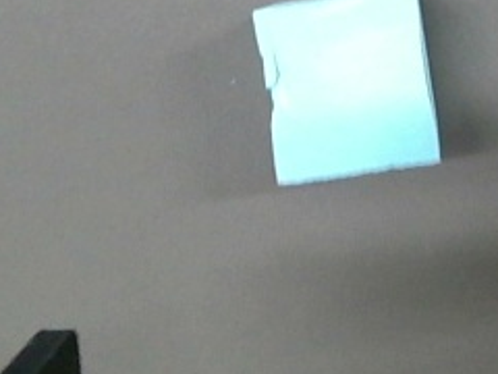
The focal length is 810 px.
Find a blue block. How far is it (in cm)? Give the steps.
Location: (343, 55)
Opposite edges: (270, 95), (428, 72)
Span in the image = sqrt((428 - 270)**2 + (95 - 72)**2) = 160 px
Real span ~ 5.4 cm
Distance = focal length * real span / span in the image = 810 * 5.4 / 160 = 27.3 cm
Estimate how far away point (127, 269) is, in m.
0.35
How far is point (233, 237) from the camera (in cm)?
34.4
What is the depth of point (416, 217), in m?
0.34
